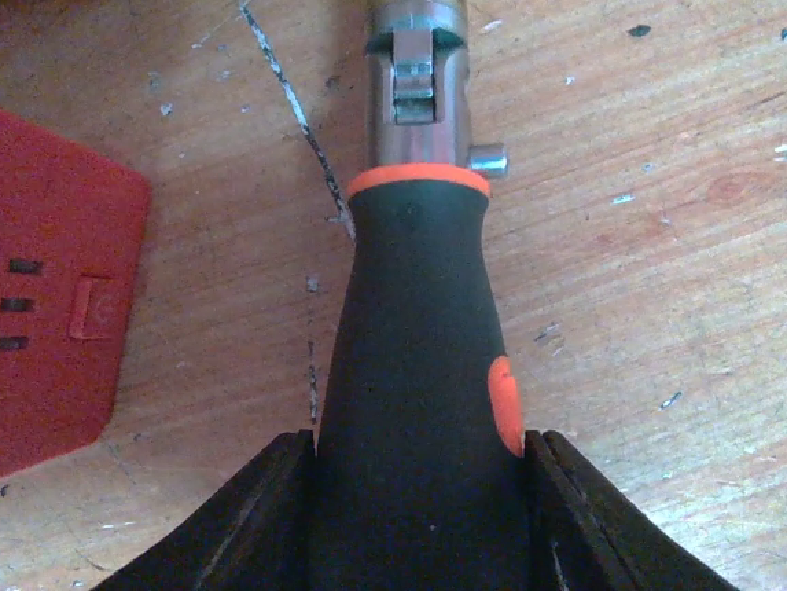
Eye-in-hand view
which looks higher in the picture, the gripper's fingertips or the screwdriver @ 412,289 In the picture, the screwdriver @ 412,289 appears higher than the gripper's fingertips.
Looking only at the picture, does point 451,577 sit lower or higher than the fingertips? In the picture, point 451,577 appears lower than the fingertips.
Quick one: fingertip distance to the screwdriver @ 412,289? 3.1 cm in a straight line.
